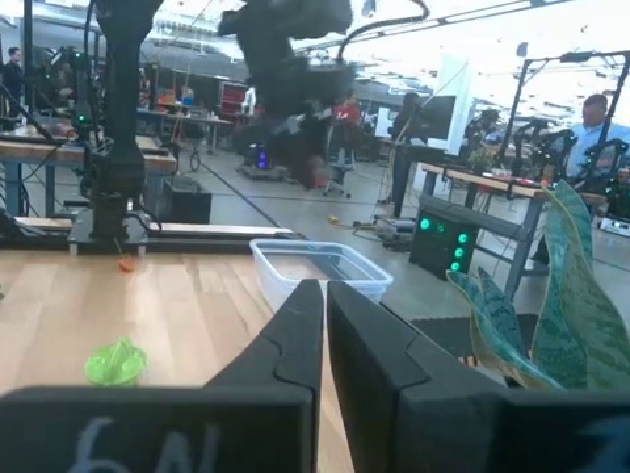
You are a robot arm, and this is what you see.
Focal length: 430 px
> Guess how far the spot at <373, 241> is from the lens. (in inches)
145.2in
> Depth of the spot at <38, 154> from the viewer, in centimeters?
188.1cm
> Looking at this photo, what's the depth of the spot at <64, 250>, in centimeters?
69.4cm
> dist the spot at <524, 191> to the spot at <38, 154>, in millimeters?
2736mm
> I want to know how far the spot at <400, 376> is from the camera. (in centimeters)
6.3cm
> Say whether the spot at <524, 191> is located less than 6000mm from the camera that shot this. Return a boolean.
True
